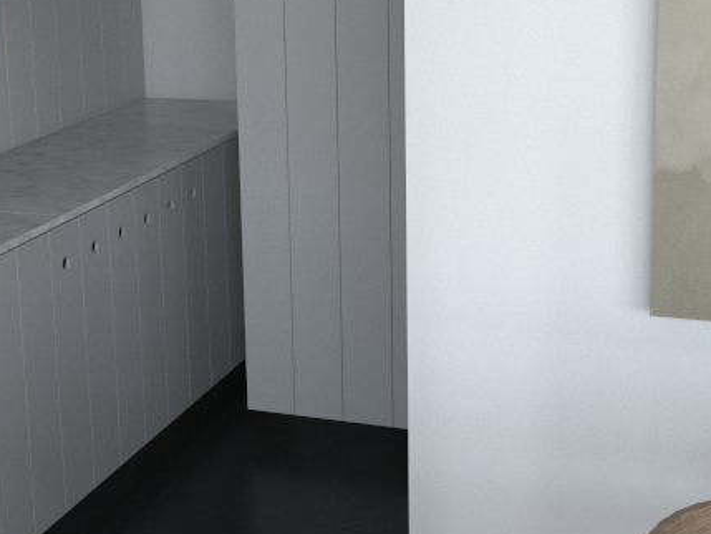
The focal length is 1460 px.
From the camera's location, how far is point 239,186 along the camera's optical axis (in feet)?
15.4

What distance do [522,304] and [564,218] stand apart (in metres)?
0.19

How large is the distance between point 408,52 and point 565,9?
11.9 inches

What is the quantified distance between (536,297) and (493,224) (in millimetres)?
159

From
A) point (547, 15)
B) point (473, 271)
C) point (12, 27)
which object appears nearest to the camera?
point (547, 15)

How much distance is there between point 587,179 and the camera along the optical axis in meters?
2.69

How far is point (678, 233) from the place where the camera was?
2612mm

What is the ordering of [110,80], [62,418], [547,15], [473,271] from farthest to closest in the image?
[110,80] > [62,418] > [473,271] > [547,15]

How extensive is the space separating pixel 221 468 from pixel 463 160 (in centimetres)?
184

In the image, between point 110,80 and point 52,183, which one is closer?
point 52,183

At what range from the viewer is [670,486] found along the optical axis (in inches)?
111

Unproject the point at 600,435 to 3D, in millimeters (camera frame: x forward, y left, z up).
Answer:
(2825, -458, -313)

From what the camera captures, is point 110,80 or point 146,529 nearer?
point 146,529

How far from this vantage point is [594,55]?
103 inches

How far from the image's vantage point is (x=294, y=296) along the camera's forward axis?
431 cm

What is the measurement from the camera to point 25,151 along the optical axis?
437 centimetres

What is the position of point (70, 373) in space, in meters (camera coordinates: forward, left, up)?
(3.73, 0.73, -0.27)

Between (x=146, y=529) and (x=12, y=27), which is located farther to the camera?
(x=12, y=27)

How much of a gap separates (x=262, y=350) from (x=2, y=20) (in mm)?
1264

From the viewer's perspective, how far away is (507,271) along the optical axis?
9.16ft

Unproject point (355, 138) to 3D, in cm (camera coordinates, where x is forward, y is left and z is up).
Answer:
(411, 0, 36)

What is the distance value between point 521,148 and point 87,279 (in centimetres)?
147

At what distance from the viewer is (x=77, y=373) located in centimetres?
376
